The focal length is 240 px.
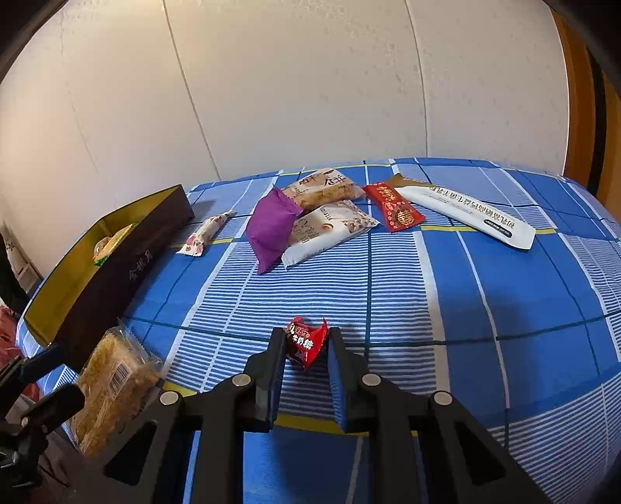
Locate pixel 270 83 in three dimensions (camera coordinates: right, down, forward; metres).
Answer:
(-0.057, -0.299, 0.290)

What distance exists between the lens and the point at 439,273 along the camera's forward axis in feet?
0.484

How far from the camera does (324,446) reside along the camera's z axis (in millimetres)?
88

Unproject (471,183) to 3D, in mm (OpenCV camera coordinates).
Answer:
(202, -107, 226)

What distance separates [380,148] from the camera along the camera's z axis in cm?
34.5

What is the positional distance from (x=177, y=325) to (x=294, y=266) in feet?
0.342

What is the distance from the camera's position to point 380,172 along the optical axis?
282mm

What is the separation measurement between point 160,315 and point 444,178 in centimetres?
33.8

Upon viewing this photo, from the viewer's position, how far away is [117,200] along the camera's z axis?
19.36 inches

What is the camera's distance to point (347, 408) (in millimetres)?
70

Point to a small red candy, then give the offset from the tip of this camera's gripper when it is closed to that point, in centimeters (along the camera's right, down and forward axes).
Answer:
(307,345), offset (-0.1, 0.2, -1.2)

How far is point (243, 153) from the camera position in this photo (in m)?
0.388

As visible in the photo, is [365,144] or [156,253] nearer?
[156,253]

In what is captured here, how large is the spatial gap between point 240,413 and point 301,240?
0.476 feet

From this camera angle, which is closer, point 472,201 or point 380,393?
point 380,393

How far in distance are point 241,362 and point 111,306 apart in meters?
0.158

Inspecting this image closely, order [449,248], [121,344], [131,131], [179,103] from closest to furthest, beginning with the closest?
[121,344] → [449,248] → [179,103] → [131,131]

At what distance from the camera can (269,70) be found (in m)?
0.274
